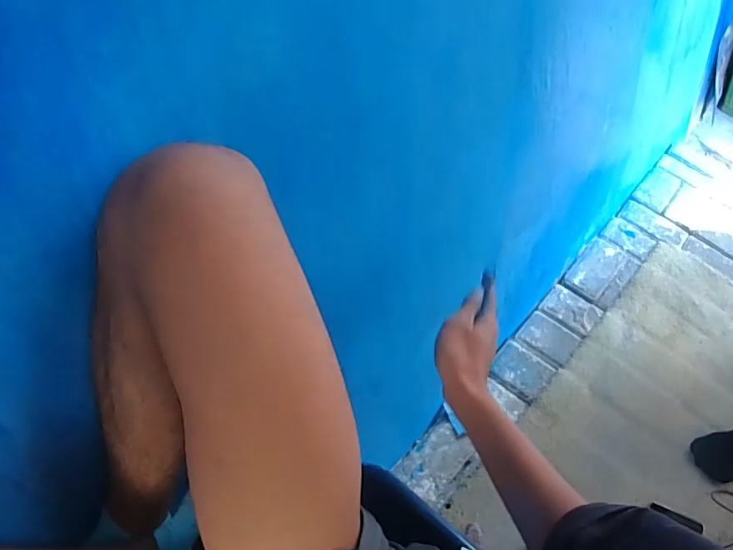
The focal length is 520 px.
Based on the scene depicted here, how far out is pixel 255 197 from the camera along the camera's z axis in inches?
12.26

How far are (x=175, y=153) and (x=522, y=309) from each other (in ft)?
3.22

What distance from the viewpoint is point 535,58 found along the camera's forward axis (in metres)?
0.68

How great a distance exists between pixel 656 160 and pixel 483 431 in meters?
1.44

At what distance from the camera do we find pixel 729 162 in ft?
5.40

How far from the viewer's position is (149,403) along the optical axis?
0.36 metres

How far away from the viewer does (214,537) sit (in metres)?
0.37

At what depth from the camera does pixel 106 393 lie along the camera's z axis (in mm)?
368

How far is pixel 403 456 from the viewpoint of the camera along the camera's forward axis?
1.01 m

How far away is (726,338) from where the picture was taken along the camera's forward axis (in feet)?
3.53

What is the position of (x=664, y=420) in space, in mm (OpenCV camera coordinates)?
(656, 299, 959)

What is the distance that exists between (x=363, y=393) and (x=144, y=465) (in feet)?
1.38

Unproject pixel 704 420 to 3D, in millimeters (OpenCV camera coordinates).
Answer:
(753, 296, 933)

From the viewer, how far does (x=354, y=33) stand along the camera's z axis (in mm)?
439

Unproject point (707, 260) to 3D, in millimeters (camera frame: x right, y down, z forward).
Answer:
(957, -83, 1232)
